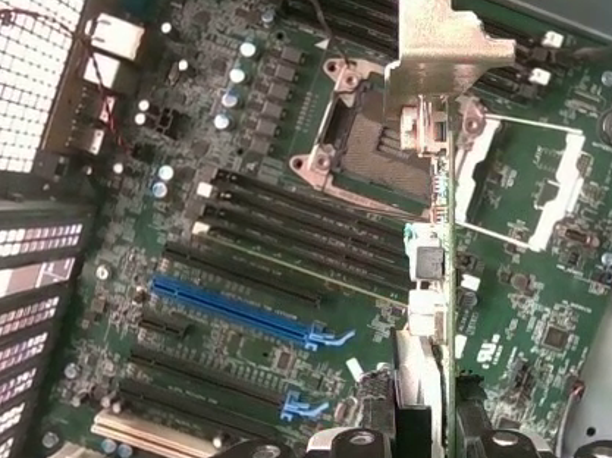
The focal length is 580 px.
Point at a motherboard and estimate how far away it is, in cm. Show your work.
Pixel: (259, 173)
Endpoints: (87, 158), (590, 342)
Size in the image = √((590 - 87)² + (342 - 158)²) = 536 px
Physical size ≈ 29.5 cm
Distance from the camera = focal length · physical size / size in the image = 580 · 29.5 / 536 = 31.9 cm
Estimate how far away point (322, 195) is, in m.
0.319
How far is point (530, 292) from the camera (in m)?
0.326
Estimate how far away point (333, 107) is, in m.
0.313
